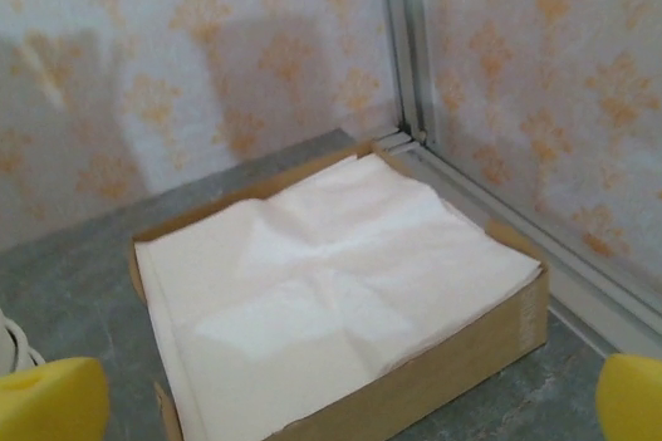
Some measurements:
Question: Which direction, left or right, aligns the end effector with the napkin box at (332, 287)? Tell me briefly.
Answer: To reach the napkin box at (332, 287), the hand has to go left.

Question: tcp to the napkin box at (332, 287) along the approach axis, how far
I need it in mm. No need to be exact. Tell me briefly.
Answer: The approach-axis offset between the TCP and the napkin box at (332, 287) is 175 mm.

